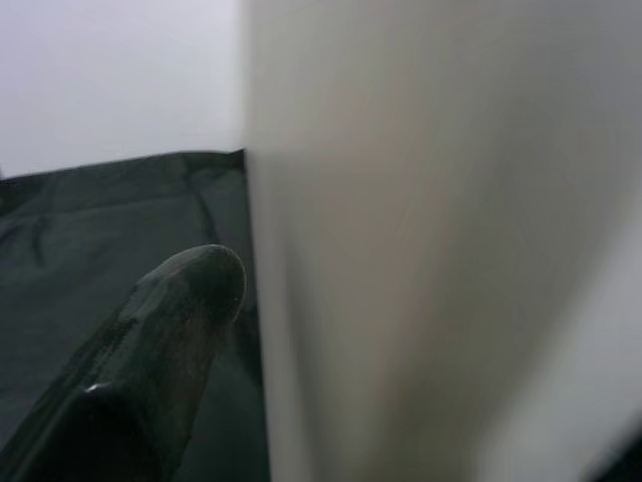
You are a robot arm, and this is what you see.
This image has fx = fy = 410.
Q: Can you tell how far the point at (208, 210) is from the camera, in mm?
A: Approx. 422 mm
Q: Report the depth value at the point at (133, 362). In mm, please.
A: Approx. 58 mm
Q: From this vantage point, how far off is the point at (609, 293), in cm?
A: Approx. 6.7 cm
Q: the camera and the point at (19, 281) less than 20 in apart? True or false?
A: True
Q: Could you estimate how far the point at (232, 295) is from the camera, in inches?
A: Approx. 3.3 in
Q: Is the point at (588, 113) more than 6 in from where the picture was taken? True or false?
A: False
